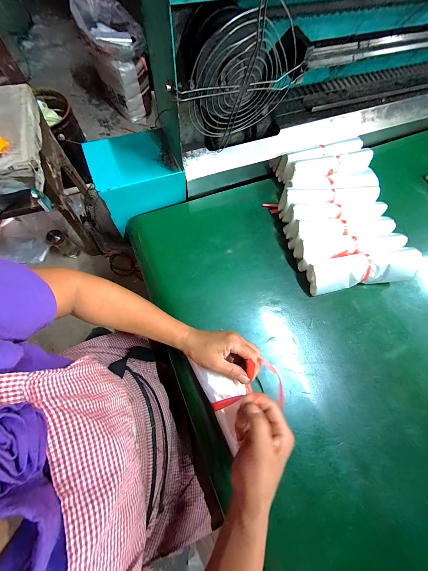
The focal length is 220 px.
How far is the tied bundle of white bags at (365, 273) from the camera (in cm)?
43.3
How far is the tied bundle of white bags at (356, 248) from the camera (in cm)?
44.3
